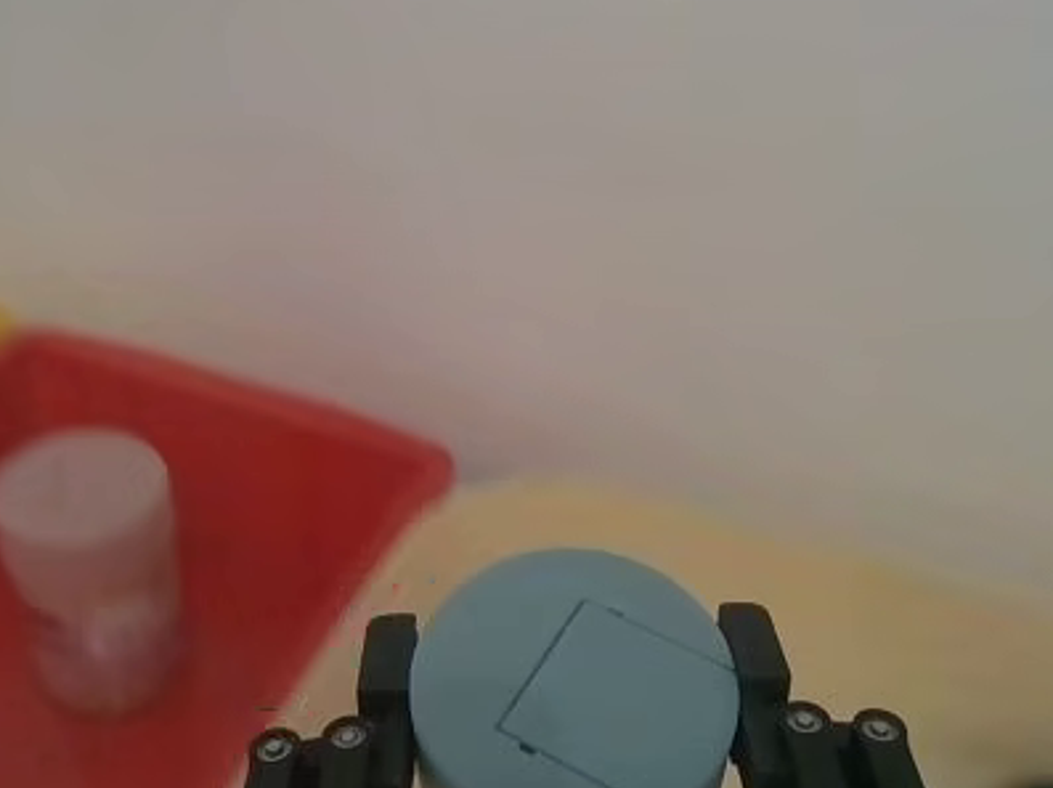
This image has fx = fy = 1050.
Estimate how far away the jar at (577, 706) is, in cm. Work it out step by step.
Real span ≈ 4.7 cm
Edges: (412, 714), (738, 699)
Span in pixels = √((738 − 412)² + (714 − 699)²) = 326 px
Distance = focal length × real span ÷ span in pixels = 1050 × 4.7 ÷ 326 = 15.1 cm
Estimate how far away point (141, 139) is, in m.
0.45
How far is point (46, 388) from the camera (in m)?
0.47
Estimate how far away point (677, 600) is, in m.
0.16
